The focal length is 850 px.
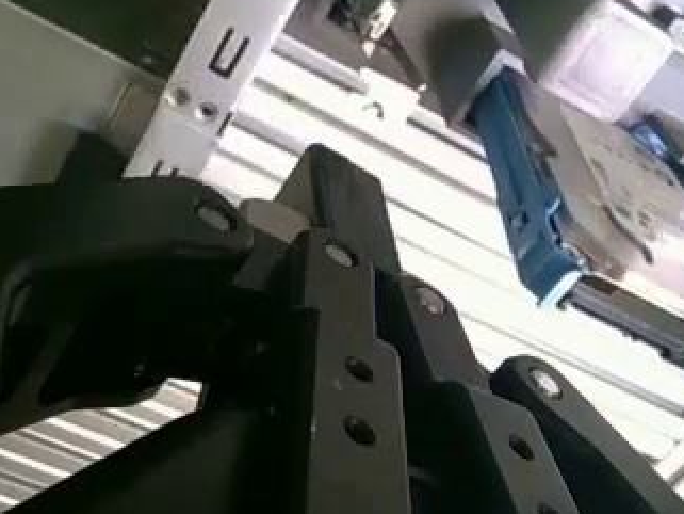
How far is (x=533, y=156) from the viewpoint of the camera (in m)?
0.285

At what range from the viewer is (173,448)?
7.9 centimetres

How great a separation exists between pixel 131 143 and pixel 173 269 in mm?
119

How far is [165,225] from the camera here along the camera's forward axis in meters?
0.106

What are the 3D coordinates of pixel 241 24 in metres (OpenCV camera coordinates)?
(-0.022, -0.051, 0.183)

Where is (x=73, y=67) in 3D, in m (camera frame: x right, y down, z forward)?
(-0.066, -0.047, 0.203)

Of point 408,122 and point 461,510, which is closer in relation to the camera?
point 461,510

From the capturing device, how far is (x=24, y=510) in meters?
0.067

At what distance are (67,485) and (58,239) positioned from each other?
0.100 ft

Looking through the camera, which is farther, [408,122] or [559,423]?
[408,122]

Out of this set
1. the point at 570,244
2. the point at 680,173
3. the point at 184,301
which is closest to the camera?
the point at 184,301

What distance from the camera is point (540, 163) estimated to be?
11.17 inches

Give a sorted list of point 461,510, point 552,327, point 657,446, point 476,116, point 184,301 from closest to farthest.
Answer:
point 461,510, point 184,301, point 476,116, point 552,327, point 657,446

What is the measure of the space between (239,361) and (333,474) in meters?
0.036

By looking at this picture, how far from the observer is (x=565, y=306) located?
0.824ft

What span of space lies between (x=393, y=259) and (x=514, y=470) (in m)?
0.048

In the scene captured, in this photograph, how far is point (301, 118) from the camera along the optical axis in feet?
1.251

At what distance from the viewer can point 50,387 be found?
96mm

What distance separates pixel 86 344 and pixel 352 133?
298mm

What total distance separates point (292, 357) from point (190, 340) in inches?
1.01

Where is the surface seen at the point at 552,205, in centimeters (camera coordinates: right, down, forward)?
(6.4, -1.6, 25.7)

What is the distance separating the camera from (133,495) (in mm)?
72

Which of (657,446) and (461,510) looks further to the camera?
(657,446)
